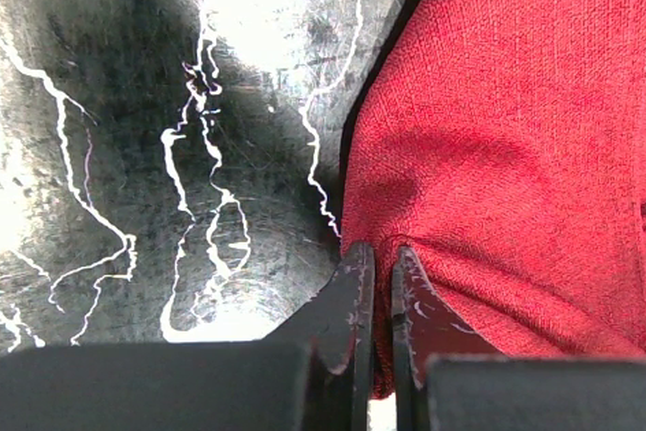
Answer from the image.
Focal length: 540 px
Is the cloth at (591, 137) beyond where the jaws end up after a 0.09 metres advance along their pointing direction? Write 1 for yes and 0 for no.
0

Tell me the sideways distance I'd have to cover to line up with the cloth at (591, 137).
right: 0.069 metres

